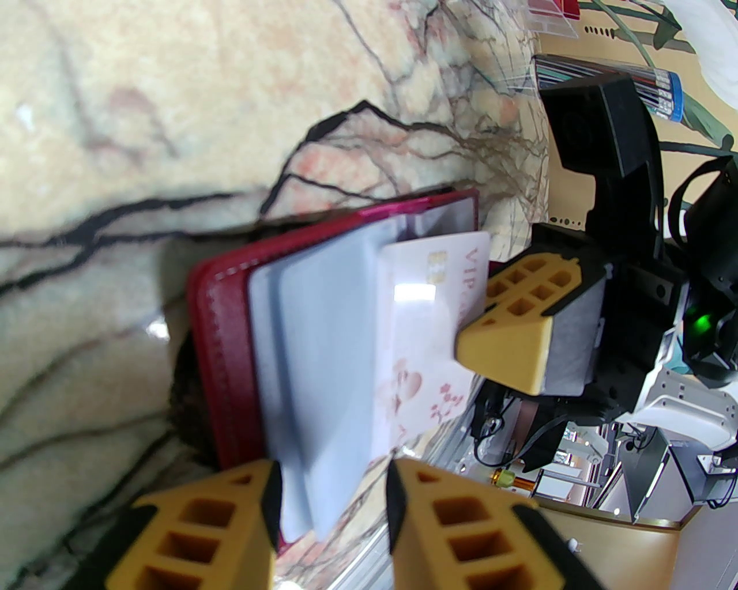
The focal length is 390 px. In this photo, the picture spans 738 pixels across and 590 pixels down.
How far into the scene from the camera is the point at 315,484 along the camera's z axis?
9.9 cm

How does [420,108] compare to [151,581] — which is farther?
[420,108]

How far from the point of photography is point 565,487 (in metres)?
3.903

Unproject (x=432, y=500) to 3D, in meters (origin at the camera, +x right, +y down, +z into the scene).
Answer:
(0.020, 0.044, 0.066)

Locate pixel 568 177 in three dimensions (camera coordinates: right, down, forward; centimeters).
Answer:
(37.4, -16.9, 50.9)

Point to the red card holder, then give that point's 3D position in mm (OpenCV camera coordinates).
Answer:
(222, 345), at (-21, 12, 71)

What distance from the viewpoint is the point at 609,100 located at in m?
0.105

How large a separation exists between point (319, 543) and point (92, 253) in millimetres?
141

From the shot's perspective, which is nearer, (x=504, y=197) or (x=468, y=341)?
(x=468, y=341)

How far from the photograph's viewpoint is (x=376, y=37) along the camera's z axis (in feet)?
0.338

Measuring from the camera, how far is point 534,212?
0.396 m

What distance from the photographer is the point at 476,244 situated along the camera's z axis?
0.438 feet

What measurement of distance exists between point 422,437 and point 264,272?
0.168 metres

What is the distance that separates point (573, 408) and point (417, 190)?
292mm

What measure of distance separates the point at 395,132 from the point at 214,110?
0.235 ft

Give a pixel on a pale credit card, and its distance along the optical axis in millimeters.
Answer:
[424, 345], 135 millimeters

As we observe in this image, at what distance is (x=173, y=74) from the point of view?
0.058m

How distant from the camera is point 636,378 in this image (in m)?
0.125

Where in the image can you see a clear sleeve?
[317, 357]

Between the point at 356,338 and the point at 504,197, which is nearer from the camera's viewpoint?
the point at 356,338
